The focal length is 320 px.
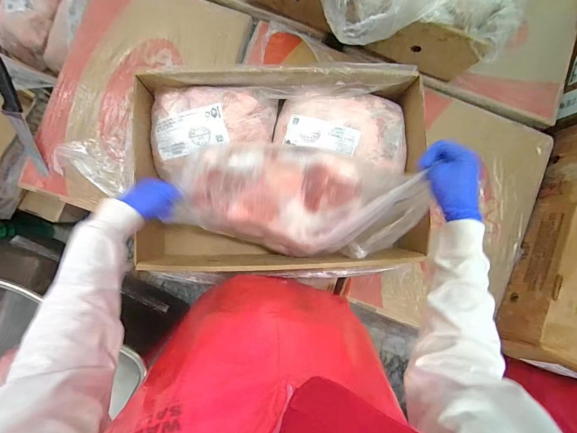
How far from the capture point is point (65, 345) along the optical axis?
0.362 metres

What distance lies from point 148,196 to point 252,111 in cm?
28.1

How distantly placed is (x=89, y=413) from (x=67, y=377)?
1.66 inches

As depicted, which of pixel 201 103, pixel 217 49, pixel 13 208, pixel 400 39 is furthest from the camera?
pixel 13 208

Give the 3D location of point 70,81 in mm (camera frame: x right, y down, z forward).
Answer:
(-533, -330, 785)

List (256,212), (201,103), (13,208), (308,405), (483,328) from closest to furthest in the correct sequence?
(308,405)
(483,328)
(256,212)
(201,103)
(13,208)

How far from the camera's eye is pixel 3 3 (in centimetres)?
94.0

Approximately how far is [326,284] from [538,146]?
0.658m

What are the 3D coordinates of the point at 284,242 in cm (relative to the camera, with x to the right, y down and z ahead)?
(-0.8, 5.1, 62.6)

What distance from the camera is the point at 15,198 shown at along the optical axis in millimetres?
1040

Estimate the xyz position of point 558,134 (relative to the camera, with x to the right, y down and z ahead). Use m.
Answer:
(0.795, -0.242, 0.947)

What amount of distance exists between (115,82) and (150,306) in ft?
2.071

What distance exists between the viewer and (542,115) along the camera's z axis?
2.790ft

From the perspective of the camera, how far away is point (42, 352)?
13.47 inches

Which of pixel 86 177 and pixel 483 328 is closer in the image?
pixel 483 328

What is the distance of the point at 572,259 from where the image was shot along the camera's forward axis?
2.370 feet

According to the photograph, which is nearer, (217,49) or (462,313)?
(462,313)

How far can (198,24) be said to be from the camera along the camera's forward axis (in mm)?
817

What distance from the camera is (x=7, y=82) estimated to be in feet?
2.391

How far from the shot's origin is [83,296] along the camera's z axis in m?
0.395

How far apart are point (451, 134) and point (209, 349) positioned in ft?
2.614

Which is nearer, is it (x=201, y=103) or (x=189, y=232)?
(x=201, y=103)

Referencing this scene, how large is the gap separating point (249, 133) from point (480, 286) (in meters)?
0.505
